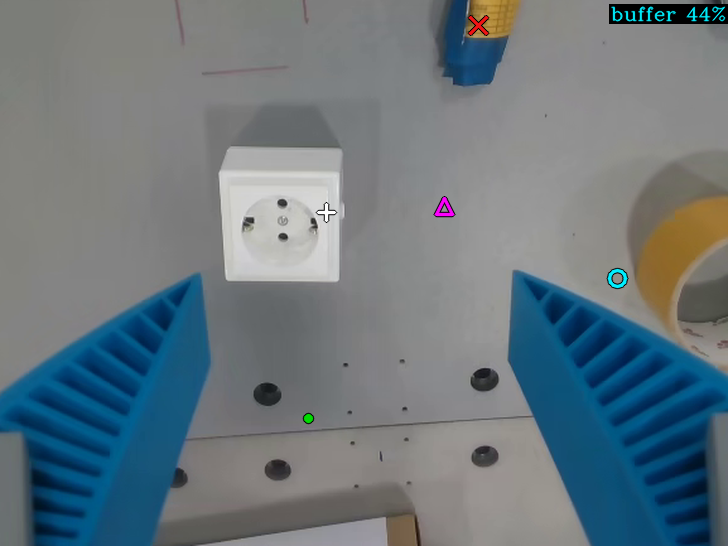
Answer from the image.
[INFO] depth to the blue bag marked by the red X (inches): 14.6
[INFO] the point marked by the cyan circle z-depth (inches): 18.3
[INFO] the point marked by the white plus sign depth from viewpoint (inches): 15.4
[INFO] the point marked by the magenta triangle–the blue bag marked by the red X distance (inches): 4.3
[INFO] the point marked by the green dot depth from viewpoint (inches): 19.8
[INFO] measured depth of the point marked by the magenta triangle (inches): 17.5
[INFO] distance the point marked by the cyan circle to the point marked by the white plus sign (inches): 7.5
